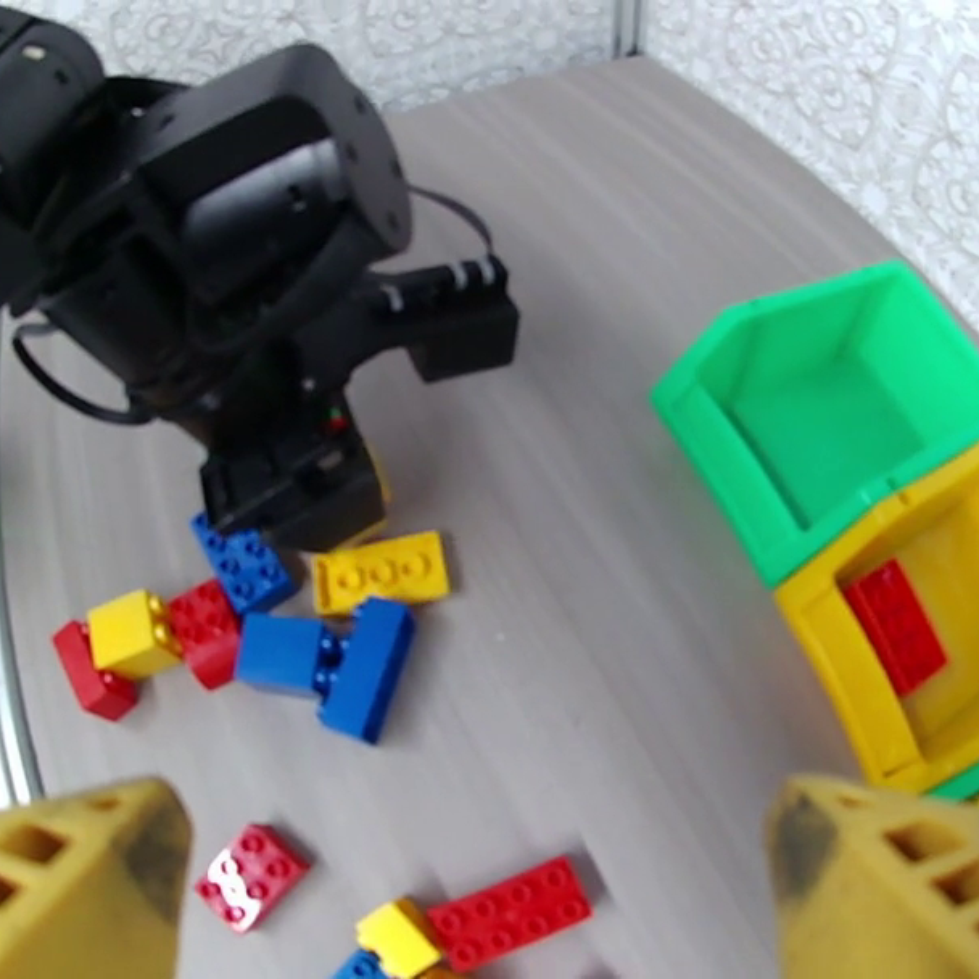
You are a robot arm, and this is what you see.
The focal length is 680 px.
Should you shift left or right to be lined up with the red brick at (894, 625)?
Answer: right
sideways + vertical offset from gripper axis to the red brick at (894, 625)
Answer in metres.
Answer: 0.197 to the right / 0.098 down
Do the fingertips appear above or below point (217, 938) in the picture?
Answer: above
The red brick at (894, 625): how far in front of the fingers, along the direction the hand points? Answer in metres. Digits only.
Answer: 0.159
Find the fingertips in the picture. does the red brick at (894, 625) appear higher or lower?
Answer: higher
